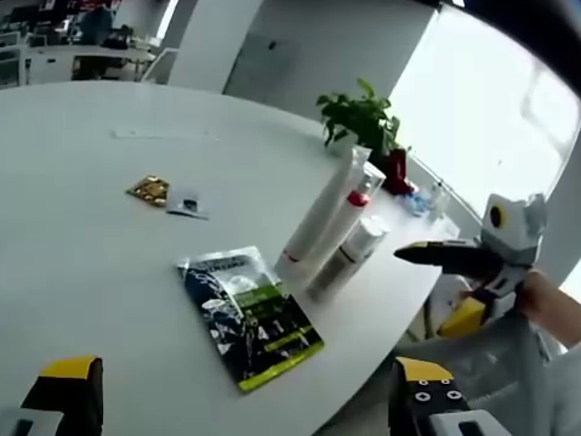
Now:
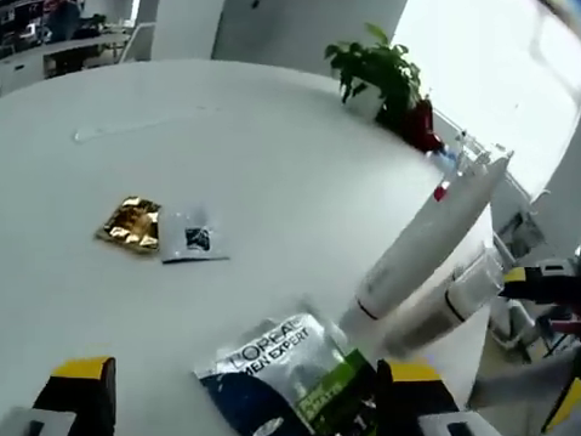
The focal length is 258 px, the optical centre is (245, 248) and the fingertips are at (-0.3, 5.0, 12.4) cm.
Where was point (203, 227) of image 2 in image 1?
[195, 201]
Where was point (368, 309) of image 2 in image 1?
[289, 254]
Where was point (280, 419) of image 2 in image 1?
[222, 301]
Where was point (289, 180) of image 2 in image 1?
[259, 188]
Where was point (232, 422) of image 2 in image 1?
[191, 295]
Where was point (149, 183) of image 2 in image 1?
[164, 172]
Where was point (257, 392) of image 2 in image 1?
[209, 282]
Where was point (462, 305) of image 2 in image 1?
[351, 251]
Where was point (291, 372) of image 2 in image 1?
[233, 278]
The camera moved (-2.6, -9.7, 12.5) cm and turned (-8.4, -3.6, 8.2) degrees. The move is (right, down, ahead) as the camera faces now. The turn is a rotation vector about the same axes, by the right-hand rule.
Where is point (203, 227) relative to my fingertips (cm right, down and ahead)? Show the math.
Match in image 1: (195, 201)
Lens distortion: small
Without the rotation = (195, 201) rotated by (8.4, 3.6, -8.2) degrees = (201, 168)
Parallax in y = 168 - 227 = -59 px
Pixels from centre = 168 - 248 = -80 px
Depth = (focal length × move down - pixels from centre × move ahead) / parallax = (258 × (-9.7) - (-80) × 12.5) / (-59) = (-2502.6 - (-1000)) / (-59) = -1502.6 / (-59) = 25.5 cm
Right of the camera = (x - centre x) × depth / focal length = (203 - 245) × 25.5 / 258 = -4.2 cm
Down from the camera = (y - centre y) × depth / focal length = (227 - 248) × 25.5 / 258 = -2.1 cm
Offset = (right, down, depth) - fingertips = (-4.2, -2.1, 25.5) - (-0.3, 5.0, 12.4) = (-3.9, -7.1, 13.1) cm
Between the fingers? no
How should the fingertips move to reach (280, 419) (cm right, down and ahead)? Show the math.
Match in image 1: (222, 301)
Lens distortion: too large to triangulate
Depth ≈ 14.4 cm
Right of the camera ≈ 2.4 cm
Down from the camera ≈ 11.5 cm
Offset = (right, down, depth) - fingertips = (2.4, 11.5, 14.4) - (-0.3, 5.0, 12.4) = (2.7, 6.5, 2.0) cm
Between the fingers? no
